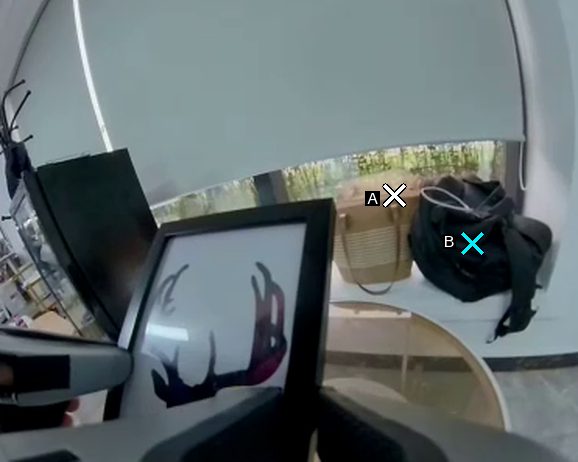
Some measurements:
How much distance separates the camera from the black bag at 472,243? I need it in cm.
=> About 45.4 cm
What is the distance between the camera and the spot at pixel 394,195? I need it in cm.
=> About 61.1 cm
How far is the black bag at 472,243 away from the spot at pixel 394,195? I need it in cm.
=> About 23.9 cm
